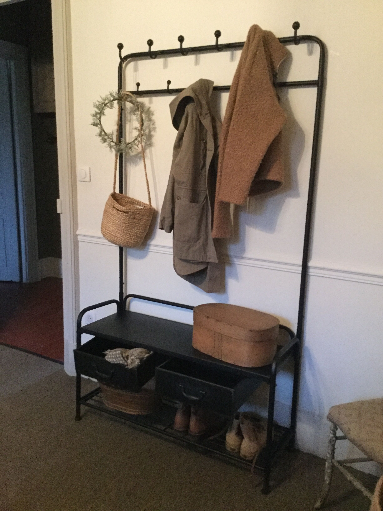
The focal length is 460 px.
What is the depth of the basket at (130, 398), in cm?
228.0
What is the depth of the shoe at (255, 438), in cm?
198.6
